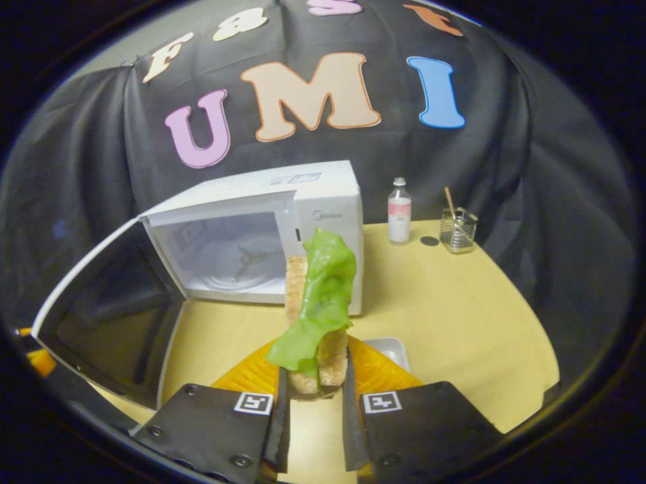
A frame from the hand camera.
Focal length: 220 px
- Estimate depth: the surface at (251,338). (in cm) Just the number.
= 34.5
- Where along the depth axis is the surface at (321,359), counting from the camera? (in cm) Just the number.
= 9.7
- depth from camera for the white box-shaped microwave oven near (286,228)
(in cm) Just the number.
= 31.8
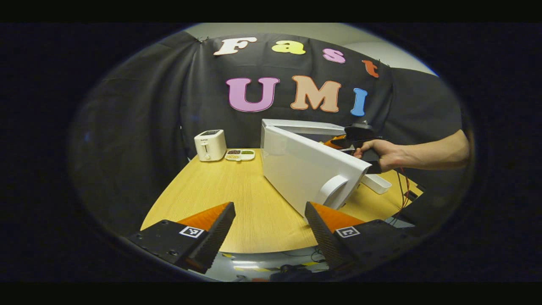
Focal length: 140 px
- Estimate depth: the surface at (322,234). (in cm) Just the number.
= 8.9
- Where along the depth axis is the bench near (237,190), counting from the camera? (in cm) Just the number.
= 43.8
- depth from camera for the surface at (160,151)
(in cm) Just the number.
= 62.5
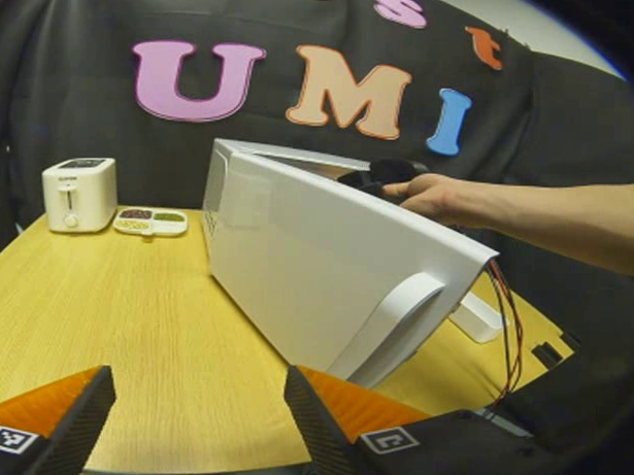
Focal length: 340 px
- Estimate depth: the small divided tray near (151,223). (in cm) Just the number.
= 64.3
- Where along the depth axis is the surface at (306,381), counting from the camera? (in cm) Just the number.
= 13.3
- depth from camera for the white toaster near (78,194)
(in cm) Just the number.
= 48.2
